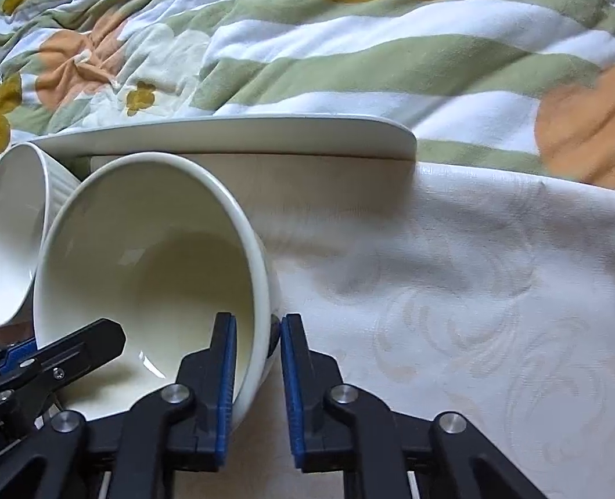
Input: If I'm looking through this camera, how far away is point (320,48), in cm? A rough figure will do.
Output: The depth of point (320,48) is 36 cm.
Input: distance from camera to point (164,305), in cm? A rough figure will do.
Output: The range from the camera to point (164,305) is 16 cm.
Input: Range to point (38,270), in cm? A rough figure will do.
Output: Point (38,270) has a depth from the camera of 12 cm.
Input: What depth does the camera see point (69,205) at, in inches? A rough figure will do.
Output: Point (69,205) sits 5 in from the camera.
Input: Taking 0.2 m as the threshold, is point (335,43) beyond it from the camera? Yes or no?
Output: Yes
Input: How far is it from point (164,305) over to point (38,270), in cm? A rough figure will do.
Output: The straight-line distance between point (164,305) and point (38,270) is 6 cm.
